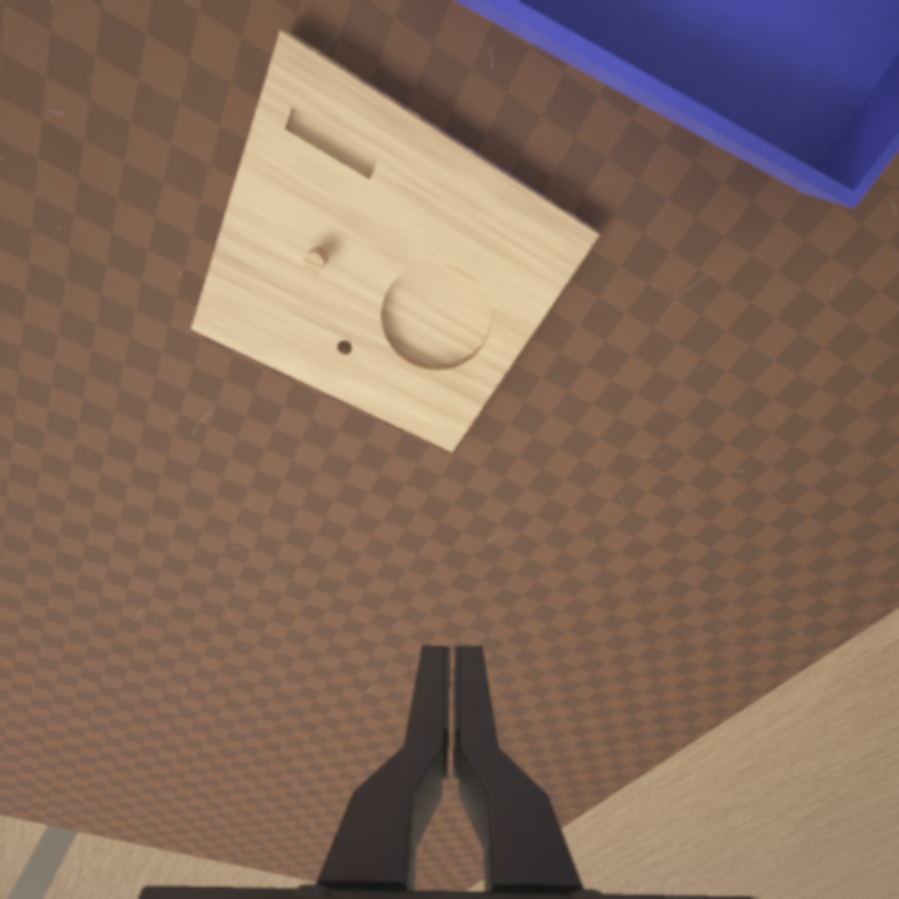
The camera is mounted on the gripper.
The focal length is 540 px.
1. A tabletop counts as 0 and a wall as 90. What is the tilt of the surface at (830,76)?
~0°
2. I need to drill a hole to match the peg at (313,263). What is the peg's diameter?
~0.8 cm
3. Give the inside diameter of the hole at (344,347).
~0.7 cm
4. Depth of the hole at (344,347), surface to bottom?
~0.8 cm
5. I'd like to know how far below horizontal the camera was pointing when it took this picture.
~56°
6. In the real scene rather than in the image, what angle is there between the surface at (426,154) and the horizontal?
~0°
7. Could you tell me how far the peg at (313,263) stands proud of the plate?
~1.0 cm
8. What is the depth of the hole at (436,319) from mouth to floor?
~0.6 cm
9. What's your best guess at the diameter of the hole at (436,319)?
~4.7 cm
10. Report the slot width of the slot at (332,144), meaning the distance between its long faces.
~0.8 cm
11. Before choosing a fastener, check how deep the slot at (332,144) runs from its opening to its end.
~0.4 cm
